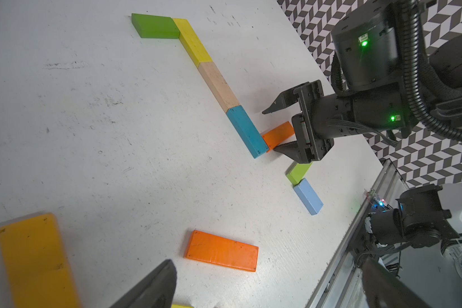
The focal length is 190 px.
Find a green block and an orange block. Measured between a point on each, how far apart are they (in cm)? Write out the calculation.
Green block: at (153, 27), depth ≈ 30.0 cm
Orange block: at (212, 249), depth ≈ 22.3 cm
Gap across the image ≈ 31.6 cm
Depth gap = 30.0 - 22.3 = 7.7 cm
Distance = √(gap across the image² + depth gap²) = √(31.6² + 7.7²) = 32.5 cm
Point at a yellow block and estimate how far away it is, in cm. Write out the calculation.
Location: (189, 39)
Opposite edges: (176, 18), (203, 62)
Size in the image = √((203 - 176)² + (62 - 18)²) = 52 px
Actual size ≈ 8.8 cm
Distance = focal length · actual size / size in the image = 190 · 8.8 / 52 = 32.2 cm
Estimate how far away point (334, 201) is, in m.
0.401
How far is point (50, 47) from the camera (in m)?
0.222
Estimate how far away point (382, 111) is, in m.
0.207
